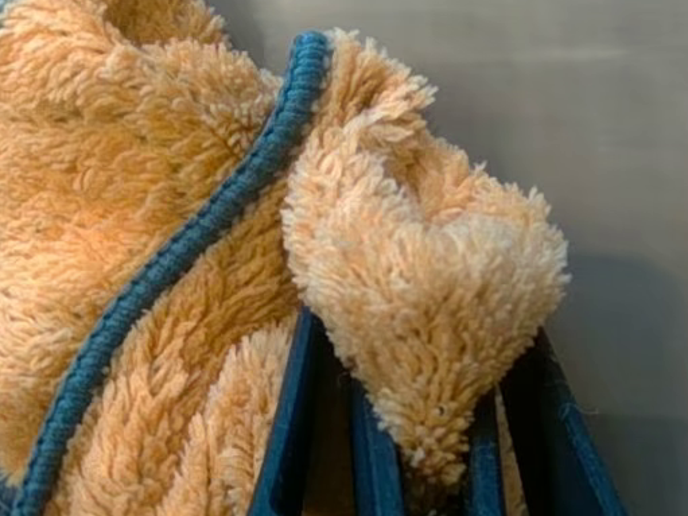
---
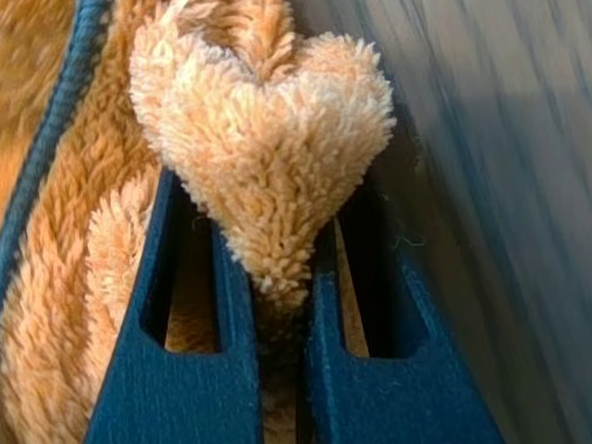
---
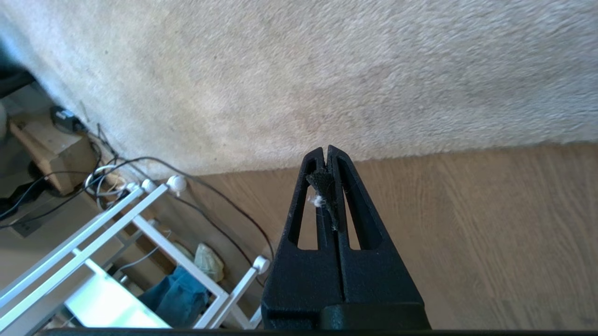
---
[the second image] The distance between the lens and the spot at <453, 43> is 4.6 inches.
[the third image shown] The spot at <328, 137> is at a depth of 17.3 inches.
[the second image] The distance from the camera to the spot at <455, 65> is 4.6 inches.
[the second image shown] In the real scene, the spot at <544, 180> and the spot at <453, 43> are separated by 1.0 inches, point to point.
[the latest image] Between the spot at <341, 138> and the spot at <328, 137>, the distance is 0.8 inches.
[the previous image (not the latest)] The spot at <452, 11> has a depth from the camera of 4.5 inches.
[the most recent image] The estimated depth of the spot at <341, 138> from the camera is 16.9 inches.
